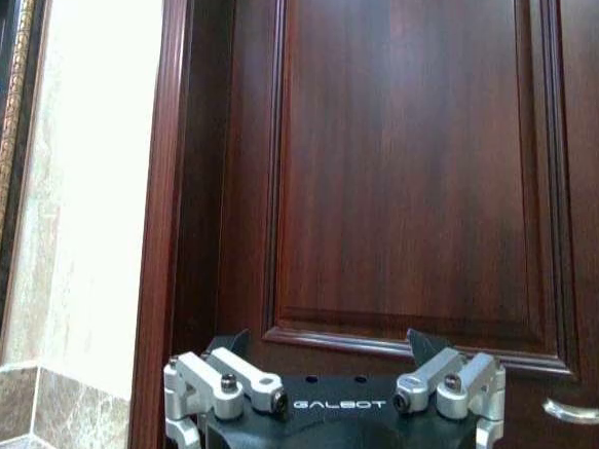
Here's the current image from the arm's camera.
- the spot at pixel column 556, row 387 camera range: 350 mm
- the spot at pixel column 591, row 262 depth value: 350 mm
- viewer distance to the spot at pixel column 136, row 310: 640 mm
